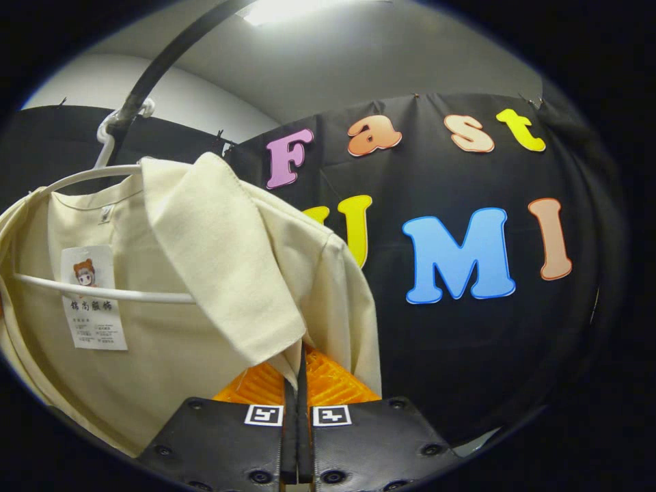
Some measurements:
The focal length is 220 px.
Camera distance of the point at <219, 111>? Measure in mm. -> 1687 millimetres
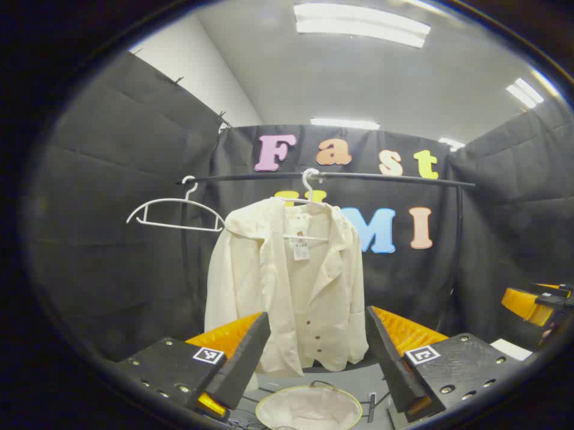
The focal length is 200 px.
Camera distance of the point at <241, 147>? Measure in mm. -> 1369 millimetres
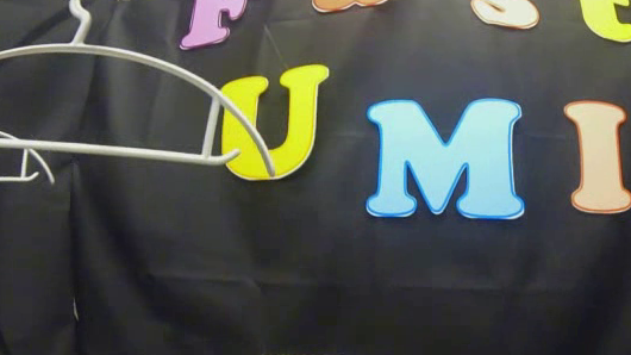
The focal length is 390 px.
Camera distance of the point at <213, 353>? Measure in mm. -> 838 millimetres
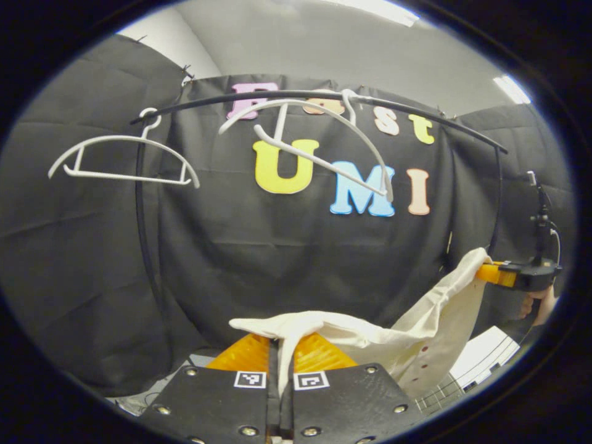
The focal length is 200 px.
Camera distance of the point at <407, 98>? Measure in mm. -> 791 millimetres
